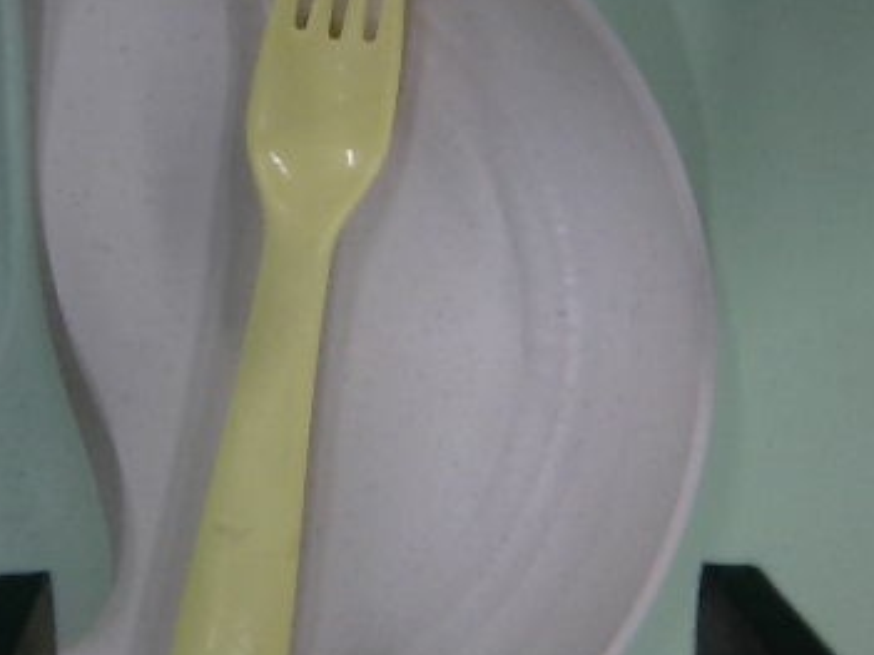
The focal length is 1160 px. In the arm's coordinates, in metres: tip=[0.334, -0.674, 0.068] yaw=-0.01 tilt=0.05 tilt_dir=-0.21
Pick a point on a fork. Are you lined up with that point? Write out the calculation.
Fork: at (319, 113)
Spot straight below the gripper: (333, 462)
Offset right in the image ≈ -0.003 m
Offset up in the image ≈ 0.066 m
Image right, in the arm's axes = (cos(yaw), sin(yaw)) = (cos(-0.01), sin(-0.01)) = (1.000, -0.010)
Image up, in the arm's axes = (-sin(yaw), cos(yaw)) = (0.010, 1.000)
Move = offset right × image right + offset up × image up = -0.003 × (1.000, -0.010) + 0.066 × (0.010, 1.000) = (-0.002, 0.066) m
Goal = tip + move = (0.334, -0.674) + (-0.002, 0.066) = (0.332, -0.608) m
Length of the move = √((-0.002)² + 0.066²) = 0.066 m
Lined up (within 0.02 m)? 0.066 ≥ 0.02, so no
